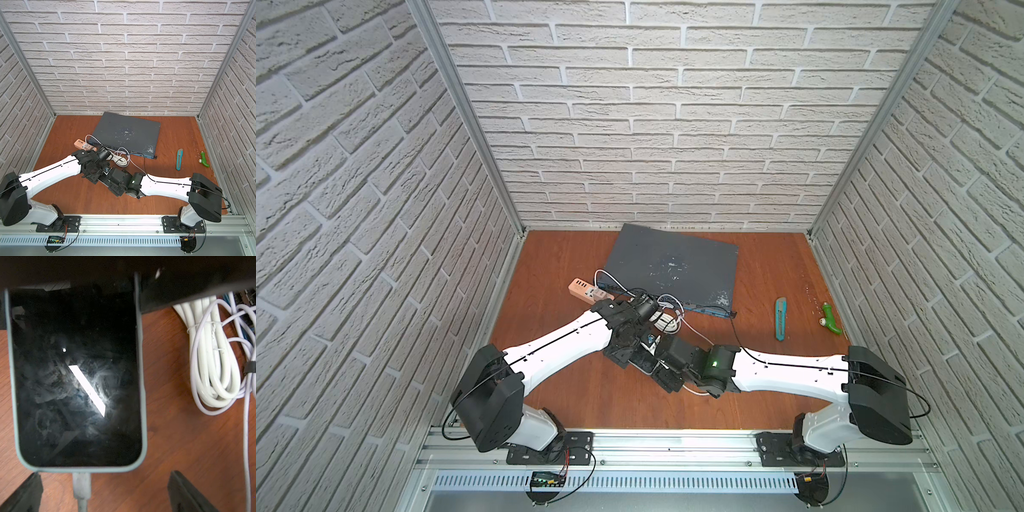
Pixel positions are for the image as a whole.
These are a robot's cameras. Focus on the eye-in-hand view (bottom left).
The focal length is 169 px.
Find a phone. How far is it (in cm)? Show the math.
Position in the image: (77, 375)
Endpoints: (11, 382), (142, 372)
Apparent span = sqrt((142 - 11)^2 + (382 - 372)^2) = 131 px
Real span ≈ 7.4 cm
Distance from the camera = focal length * real span / apparent span = 169 * 7.4 / 131 = 9.5 cm
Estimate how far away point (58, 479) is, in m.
0.163
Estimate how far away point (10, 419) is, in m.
0.164
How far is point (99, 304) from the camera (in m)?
0.090
